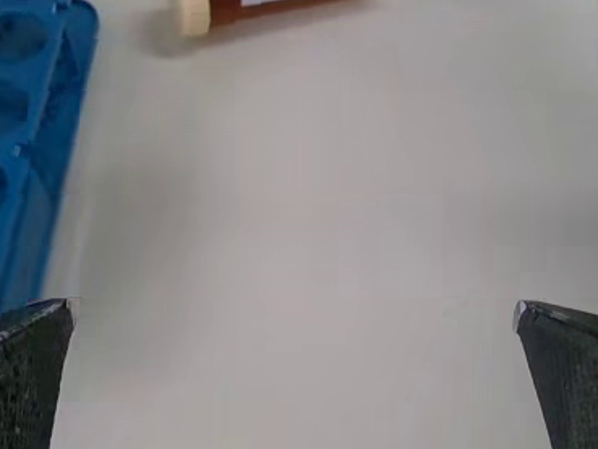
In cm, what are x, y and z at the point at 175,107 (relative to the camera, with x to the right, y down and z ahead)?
(-5.5, -5.2, 28.6)

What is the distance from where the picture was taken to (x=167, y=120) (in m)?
0.281

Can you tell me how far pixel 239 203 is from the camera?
0.262 meters

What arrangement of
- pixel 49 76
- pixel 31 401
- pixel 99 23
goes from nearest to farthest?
pixel 31 401 < pixel 49 76 < pixel 99 23

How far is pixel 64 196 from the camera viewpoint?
0.254m

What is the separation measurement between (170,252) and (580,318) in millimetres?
180

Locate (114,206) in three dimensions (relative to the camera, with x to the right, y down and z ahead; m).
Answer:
(-0.075, -0.007, 0.255)

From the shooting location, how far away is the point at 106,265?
24.0 centimetres

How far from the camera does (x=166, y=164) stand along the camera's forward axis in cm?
26.8

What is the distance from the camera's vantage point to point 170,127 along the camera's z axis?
0.279m

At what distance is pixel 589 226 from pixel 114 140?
0.202 metres

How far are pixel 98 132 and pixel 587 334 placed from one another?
0.233 m

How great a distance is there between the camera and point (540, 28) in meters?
0.340

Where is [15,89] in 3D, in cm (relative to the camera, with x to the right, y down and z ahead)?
(-10.3, -4.9, 22.8)

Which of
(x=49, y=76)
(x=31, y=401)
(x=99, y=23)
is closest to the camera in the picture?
(x=31, y=401)

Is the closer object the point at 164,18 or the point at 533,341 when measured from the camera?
the point at 533,341

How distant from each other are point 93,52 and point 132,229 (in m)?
0.099

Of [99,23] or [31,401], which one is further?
[99,23]

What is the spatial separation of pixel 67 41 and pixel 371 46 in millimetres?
142

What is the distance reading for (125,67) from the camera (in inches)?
11.62

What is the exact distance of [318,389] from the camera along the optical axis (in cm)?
22.2
